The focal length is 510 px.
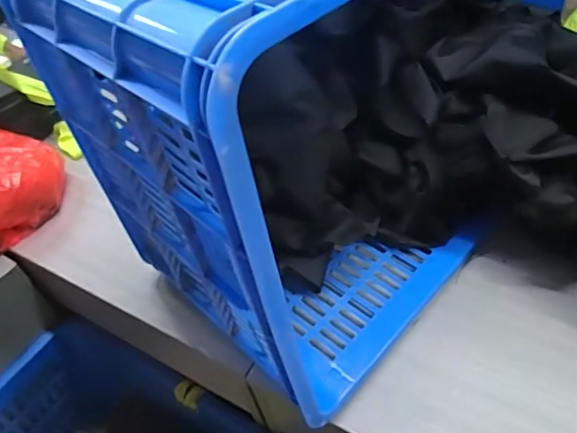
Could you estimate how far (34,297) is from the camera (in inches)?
30.70

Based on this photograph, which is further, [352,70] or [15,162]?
[15,162]

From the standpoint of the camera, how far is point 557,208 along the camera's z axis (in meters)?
0.503

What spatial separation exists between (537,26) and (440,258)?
29.0 cm

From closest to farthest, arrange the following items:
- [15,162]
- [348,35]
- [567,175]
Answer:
[567,175] < [348,35] < [15,162]

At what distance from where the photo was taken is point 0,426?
793 millimetres

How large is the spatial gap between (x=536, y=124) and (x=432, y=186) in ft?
0.438

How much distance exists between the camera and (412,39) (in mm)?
615

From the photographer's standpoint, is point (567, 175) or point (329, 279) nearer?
point (567, 175)

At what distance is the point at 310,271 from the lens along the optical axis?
59.8 centimetres

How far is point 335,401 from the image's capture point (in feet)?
1.697

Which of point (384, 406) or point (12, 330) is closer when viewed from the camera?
point (384, 406)

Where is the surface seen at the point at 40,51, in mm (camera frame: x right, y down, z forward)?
(-217, -147, 460)

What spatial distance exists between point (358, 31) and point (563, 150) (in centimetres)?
26.2

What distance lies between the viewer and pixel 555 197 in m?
0.497

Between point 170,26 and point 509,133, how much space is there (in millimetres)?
388

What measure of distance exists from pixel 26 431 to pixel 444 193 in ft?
2.338

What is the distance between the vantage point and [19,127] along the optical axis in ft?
2.934

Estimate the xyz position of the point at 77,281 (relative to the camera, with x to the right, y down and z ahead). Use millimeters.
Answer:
(-269, 80, 700)

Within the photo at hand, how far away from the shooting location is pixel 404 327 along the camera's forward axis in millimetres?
562

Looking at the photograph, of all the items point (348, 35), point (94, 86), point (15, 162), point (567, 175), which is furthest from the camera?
point (15, 162)

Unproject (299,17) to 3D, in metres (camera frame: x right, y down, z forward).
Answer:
(0.007, -0.105, 0.259)

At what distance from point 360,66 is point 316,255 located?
0.751 ft
